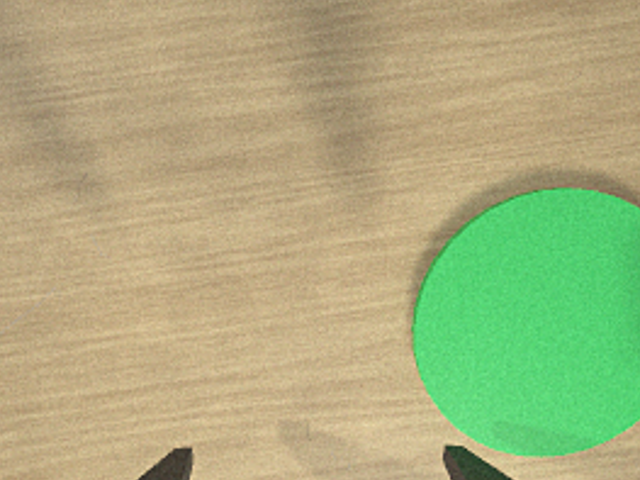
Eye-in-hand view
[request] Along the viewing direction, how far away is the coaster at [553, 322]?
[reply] About 18.8 centimeters.
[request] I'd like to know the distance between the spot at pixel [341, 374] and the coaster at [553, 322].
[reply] My estimate is 6.7 centimeters.
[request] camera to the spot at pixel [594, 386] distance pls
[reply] The camera is 19.2 centimeters from the spot at pixel [594, 386].
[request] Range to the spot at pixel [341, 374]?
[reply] 19.0 centimeters from the camera.
